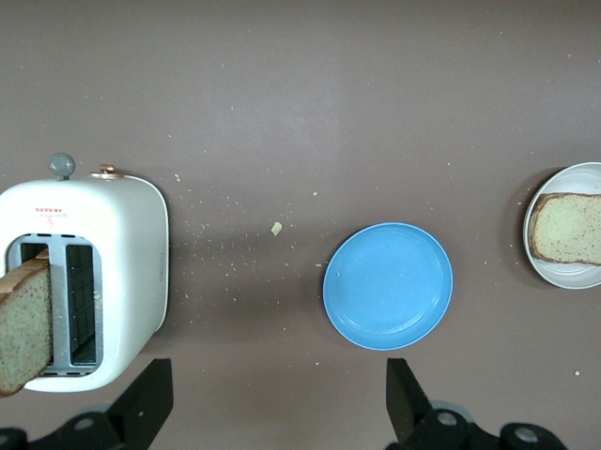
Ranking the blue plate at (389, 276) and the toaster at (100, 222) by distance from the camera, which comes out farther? blue plate
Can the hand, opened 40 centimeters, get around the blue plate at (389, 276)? yes
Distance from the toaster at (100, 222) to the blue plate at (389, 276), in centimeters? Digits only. 39.4
